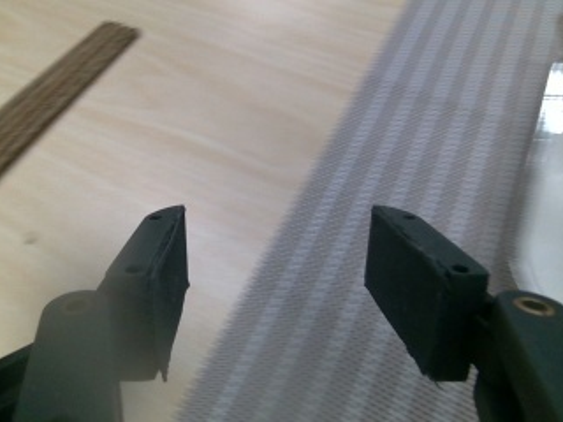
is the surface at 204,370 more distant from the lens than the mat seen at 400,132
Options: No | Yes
No
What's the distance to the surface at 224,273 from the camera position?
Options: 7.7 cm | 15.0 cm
15.0 cm
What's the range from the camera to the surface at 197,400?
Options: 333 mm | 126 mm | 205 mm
126 mm
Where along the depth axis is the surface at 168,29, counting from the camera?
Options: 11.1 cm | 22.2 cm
22.2 cm
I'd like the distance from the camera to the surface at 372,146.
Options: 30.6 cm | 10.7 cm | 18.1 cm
18.1 cm
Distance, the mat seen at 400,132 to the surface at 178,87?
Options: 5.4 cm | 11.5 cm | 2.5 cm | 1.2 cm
11.5 cm
